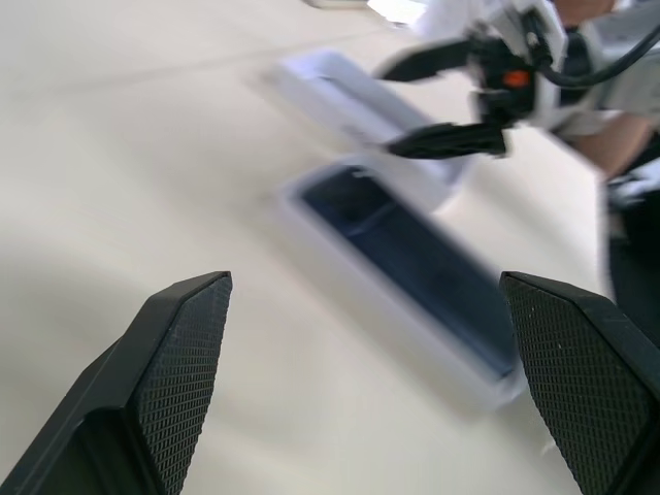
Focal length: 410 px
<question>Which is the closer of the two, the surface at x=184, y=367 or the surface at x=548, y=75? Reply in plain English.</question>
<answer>The surface at x=184, y=367.</answer>
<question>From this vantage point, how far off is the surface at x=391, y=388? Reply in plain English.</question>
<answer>That's 0.195 meters.</answer>
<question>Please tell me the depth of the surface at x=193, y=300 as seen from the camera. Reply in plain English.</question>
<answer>Looks like 0.077 meters.</answer>
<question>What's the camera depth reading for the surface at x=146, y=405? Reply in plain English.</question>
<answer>About 0.059 meters.</answer>
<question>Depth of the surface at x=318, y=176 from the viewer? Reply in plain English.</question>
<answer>0.269 meters, roughly.</answer>
